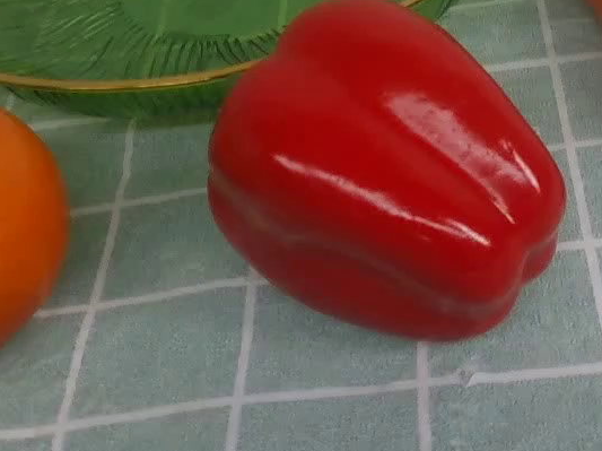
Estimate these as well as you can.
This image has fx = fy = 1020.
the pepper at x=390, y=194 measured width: 8.6 cm.
